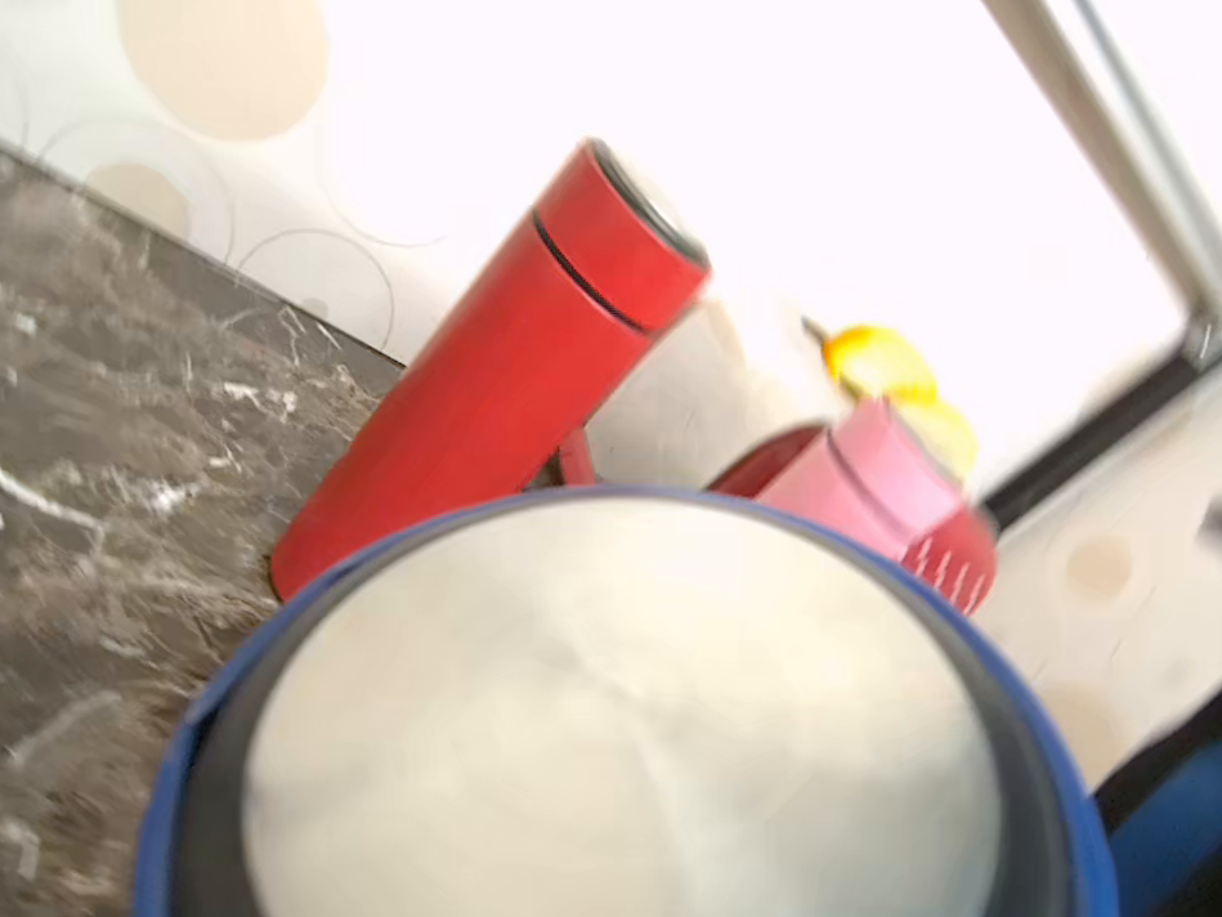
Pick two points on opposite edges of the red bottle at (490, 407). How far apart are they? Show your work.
Physical span ≈ 6.2 cm
Edge pixels: (420, 352), (551, 455)
Span in the image = √((551 - 420)² + (455 - 352)²) = 167 px
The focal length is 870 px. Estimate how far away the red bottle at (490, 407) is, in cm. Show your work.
Depth = focal length · physical span / span in the image = 870 · 6.2 / 167 = 32.3 cm
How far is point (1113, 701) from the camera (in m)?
0.772
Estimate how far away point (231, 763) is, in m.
0.068
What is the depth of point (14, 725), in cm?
27.2
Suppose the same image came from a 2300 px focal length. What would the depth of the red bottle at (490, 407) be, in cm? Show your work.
Depth = focal length · physical span / span in the image = 2300 · 6.2 / 167 = 85.4 cm
